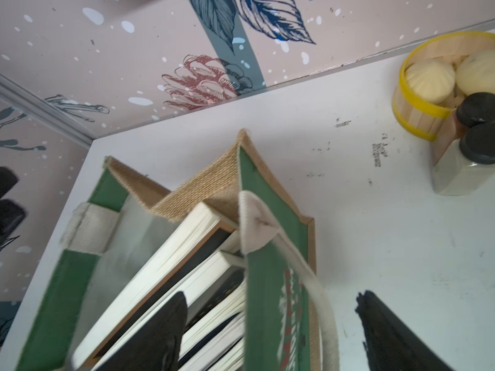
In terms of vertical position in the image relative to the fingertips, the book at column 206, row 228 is further up.
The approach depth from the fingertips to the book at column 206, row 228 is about 74 mm.
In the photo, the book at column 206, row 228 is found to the left of the gripper.
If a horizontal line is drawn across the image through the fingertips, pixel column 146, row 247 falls above it.
